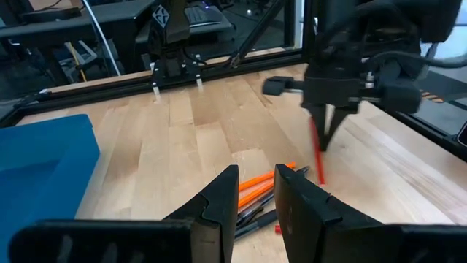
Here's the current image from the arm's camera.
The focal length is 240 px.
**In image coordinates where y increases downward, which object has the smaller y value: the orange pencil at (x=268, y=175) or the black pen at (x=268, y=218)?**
The orange pencil

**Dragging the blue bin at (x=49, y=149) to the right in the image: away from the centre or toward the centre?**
Toward the centre

